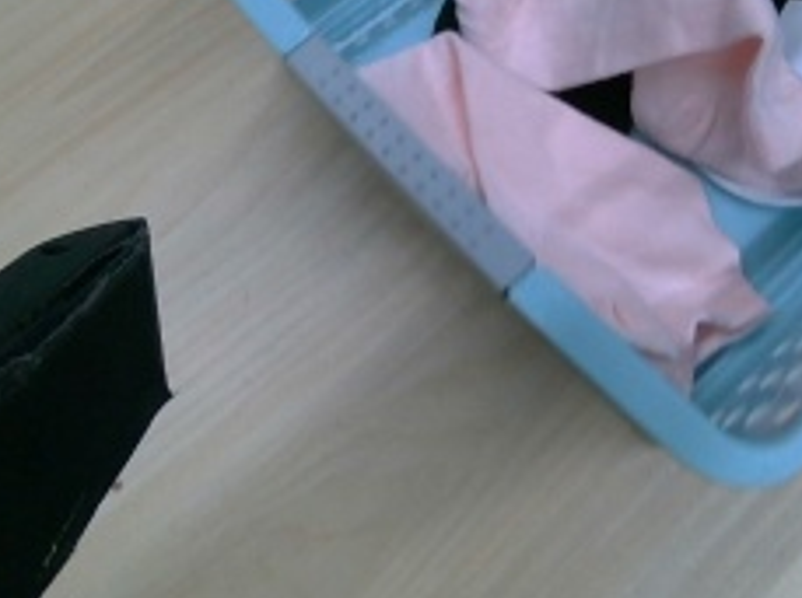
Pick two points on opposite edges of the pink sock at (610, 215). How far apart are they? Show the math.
True size: about 13.2 cm
Opposite edges: (419, 46), (739, 328)
Apparent size = sqrt((739 - 419)^2 + (328 - 46)^2) = 427 px
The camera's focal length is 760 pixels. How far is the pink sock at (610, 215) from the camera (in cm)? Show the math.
Depth = focal length * true size / apparent size = 760 * 13.2 / 427 = 23.5 cm
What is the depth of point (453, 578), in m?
0.221
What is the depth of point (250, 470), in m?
0.231
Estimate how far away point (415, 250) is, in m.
0.255
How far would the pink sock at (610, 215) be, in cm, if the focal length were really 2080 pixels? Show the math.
Depth = focal length * true size / apparent size = 2080 * 13.2 / 427 = 64.3 cm
